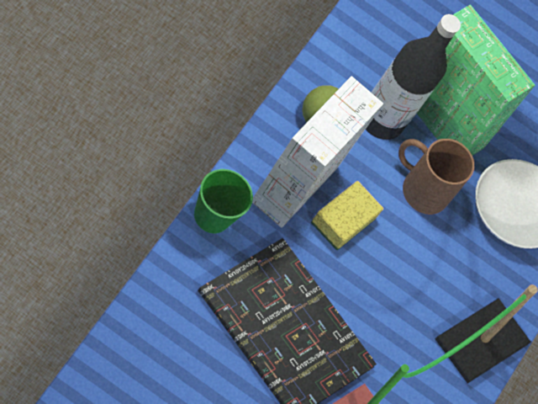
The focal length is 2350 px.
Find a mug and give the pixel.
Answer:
(435, 174)

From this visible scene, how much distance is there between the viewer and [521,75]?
3555mm

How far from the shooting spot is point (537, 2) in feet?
12.791

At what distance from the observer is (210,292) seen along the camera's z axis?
346.7cm

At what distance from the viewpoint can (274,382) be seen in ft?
11.264

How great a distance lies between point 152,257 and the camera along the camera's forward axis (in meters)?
3.476

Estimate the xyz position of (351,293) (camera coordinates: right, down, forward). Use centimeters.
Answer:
(12.5, 13.8, 355.1)

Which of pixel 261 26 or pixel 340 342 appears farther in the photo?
pixel 261 26

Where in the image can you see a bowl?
(510, 202)

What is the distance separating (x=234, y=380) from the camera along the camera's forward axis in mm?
3429

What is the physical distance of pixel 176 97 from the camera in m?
4.577

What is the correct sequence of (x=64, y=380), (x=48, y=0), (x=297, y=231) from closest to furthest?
(x=64, y=380) → (x=297, y=231) → (x=48, y=0)

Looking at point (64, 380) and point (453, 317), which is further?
point (453, 317)

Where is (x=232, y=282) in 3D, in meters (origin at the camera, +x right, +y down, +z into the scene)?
(-0.054, 0.119, 3.485)

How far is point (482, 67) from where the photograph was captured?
3.539 m

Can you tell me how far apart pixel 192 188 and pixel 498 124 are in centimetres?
100.6

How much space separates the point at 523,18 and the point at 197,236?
28.68 inches

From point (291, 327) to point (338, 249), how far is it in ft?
0.537

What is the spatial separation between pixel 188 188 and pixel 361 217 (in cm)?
97.4
